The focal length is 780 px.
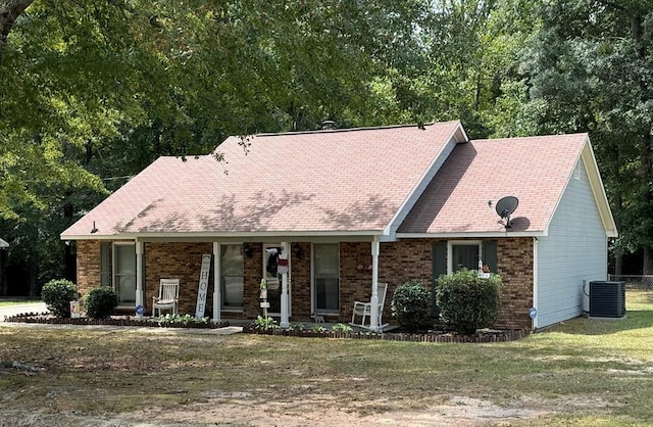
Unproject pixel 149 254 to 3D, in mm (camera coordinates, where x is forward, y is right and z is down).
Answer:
(20703, -4728, 1104)

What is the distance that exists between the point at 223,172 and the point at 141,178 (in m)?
3.55

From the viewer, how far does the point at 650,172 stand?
1219 inches

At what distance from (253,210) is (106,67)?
7.74 meters

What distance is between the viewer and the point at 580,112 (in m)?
30.7

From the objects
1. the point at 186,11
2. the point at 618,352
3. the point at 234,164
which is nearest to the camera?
the point at 186,11

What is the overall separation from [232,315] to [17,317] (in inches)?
224

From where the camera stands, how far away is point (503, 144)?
2072 centimetres

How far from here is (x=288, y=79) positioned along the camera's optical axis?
40.1 ft

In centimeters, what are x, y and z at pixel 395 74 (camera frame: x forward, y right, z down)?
(1238, 110, -222)

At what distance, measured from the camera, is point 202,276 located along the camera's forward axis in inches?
775

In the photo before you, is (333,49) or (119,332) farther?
(119,332)

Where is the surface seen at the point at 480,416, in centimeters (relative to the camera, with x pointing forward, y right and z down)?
(828, 164, 216)

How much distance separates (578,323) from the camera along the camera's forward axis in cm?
1844

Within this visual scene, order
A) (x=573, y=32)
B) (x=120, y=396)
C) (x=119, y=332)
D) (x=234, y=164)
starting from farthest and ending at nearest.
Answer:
(x=573, y=32)
(x=234, y=164)
(x=119, y=332)
(x=120, y=396)

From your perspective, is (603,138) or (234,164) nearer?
(234,164)

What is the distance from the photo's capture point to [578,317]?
20031 millimetres

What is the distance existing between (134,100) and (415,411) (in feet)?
27.0

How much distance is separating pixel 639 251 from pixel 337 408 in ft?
101

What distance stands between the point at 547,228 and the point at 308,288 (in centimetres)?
597

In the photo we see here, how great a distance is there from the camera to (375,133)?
854 inches

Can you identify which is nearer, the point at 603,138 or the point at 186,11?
the point at 186,11

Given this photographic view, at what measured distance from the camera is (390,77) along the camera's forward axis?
12406 mm
